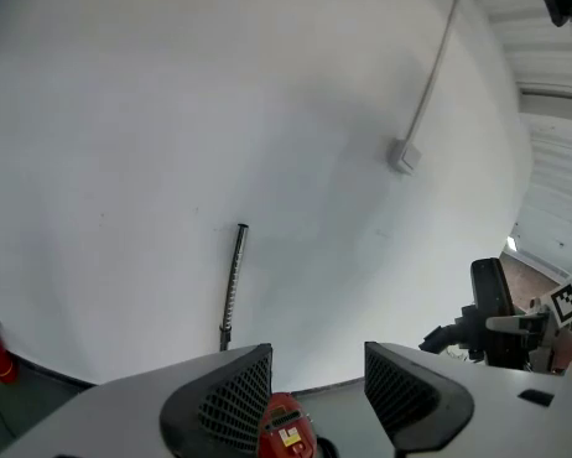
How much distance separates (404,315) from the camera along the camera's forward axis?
0.90 metres

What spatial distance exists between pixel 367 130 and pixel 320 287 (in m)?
0.54

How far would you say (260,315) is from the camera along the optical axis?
0.61m

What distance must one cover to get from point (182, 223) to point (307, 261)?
378mm

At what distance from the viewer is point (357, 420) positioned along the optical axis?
78.7 cm

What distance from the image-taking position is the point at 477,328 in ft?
0.63

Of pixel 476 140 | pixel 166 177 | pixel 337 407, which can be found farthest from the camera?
pixel 337 407

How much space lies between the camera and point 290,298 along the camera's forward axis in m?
0.62

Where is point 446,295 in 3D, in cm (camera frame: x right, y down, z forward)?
(116.1, 46.6, 100.5)

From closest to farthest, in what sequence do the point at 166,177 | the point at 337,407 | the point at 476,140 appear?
1. the point at 166,177
2. the point at 476,140
3. the point at 337,407

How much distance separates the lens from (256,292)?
58.1cm

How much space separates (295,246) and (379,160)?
384 millimetres

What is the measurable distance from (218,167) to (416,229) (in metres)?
0.77

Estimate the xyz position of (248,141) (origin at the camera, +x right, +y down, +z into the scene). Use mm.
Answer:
(-93, -209, 437)

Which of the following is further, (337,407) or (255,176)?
(337,407)

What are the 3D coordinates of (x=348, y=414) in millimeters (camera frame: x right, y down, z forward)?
(364, 1209, 829)

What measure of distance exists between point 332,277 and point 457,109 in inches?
35.24

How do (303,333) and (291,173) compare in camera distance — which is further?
(303,333)

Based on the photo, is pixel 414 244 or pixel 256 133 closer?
pixel 256 133

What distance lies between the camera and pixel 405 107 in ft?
1.61

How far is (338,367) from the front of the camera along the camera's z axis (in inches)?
35.07

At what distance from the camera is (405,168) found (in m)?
0.52

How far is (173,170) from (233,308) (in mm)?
435
